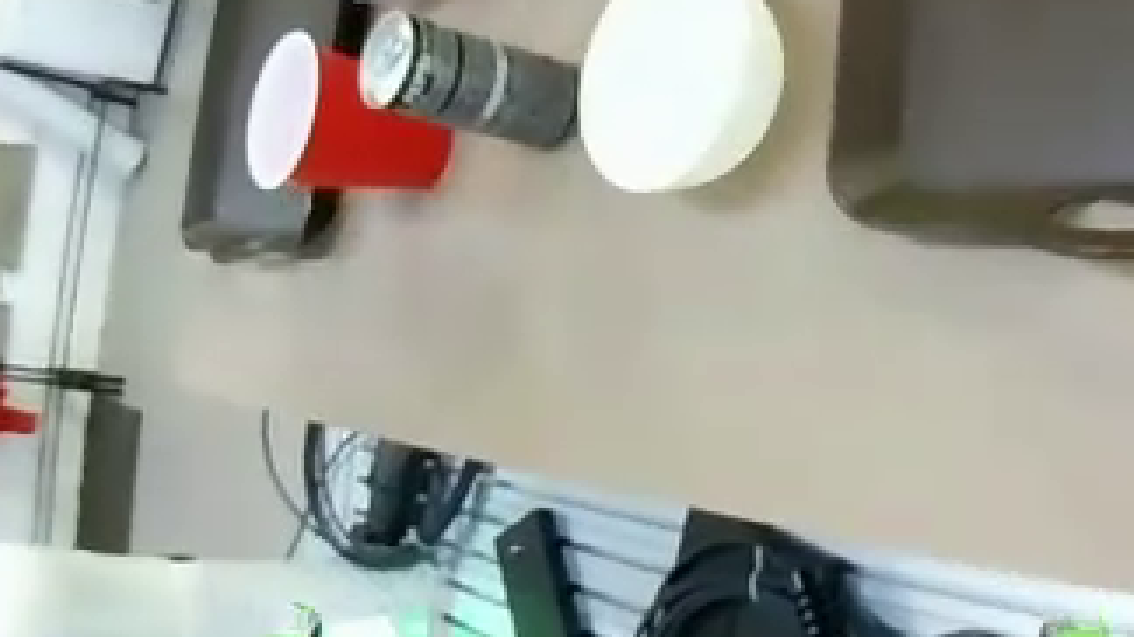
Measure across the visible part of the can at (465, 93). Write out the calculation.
Real size ~ 4.7 cm
Endpoints: (456, 128), (481, 41)
Size in the image = sqrt((481 - 456)**2 + (128 - 41)**2) = 91 px
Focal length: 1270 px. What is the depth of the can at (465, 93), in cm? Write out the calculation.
Depth = focal length * real size / size in the image = 1270 * 4.7 / 91 = 65.6 cm
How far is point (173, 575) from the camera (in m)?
0.971
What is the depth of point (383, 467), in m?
1.019
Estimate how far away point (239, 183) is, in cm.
99.6
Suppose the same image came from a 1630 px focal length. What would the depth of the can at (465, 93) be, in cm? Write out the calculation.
Depth = focal length * real size / size in the image = 1630 * 4.7 / 91 = 84.2 cm
